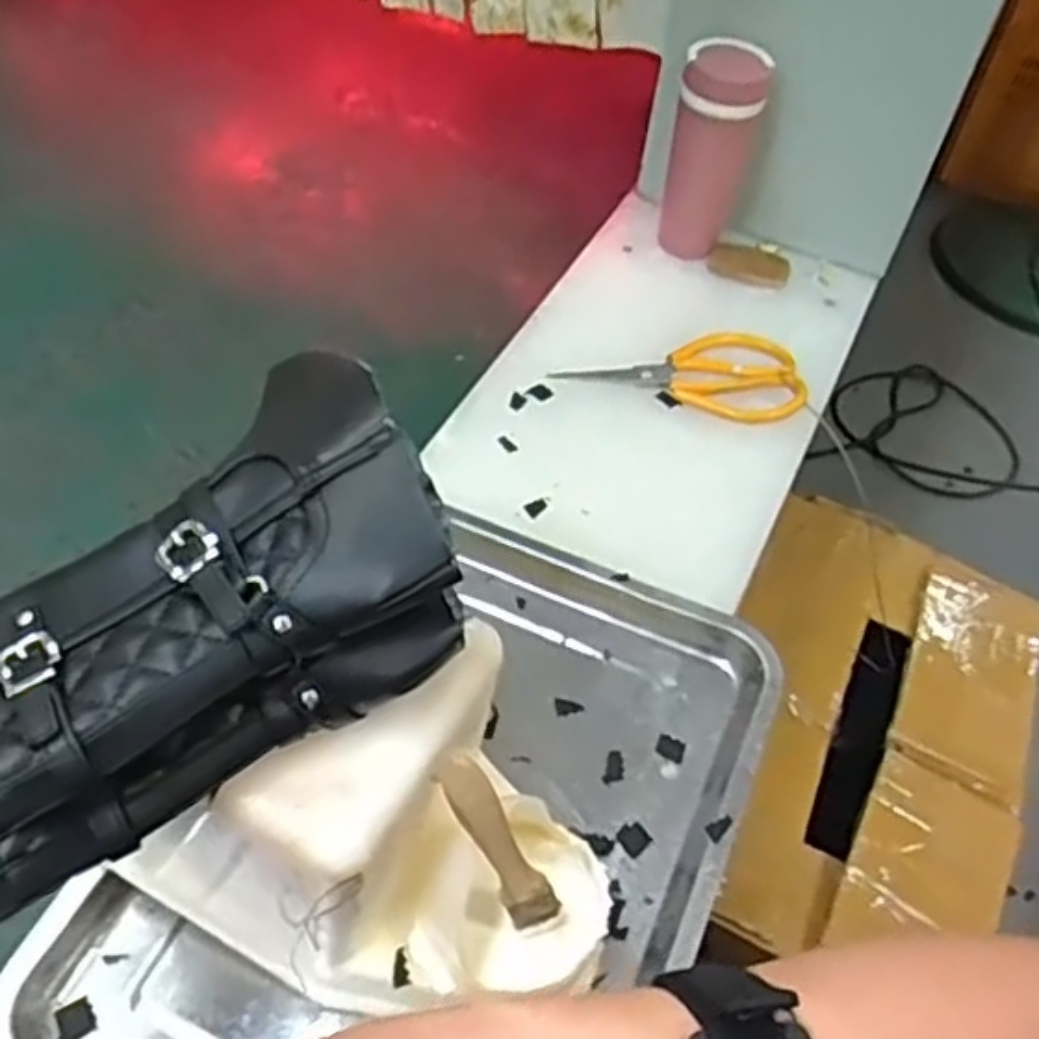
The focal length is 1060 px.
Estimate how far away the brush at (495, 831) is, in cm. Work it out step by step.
Opposite edges: (451, 756), (542, 923)
Actual span across the line of sight ~ 8.2 cm
Span in pixels = sqrt((542 - 451)**2 + (923 - 756)**2) = 190 px
Distance from the camera = focal length * actual span / span in pixels = 1060 * 8.2 / 190 = 45.7 cm
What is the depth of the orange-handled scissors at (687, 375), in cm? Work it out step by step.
Opposite edges: (549, 375), (809, 407)
Actual span across the line of sight ~ 20.2 cm
Span in pixels = sqrt((809 - 549)**2 + (407 - 375)**2) = 262 px
Distance from the camera = focal length * actual span / span in pixels = 1060 * 20.2 / 262 = 81.7 cm
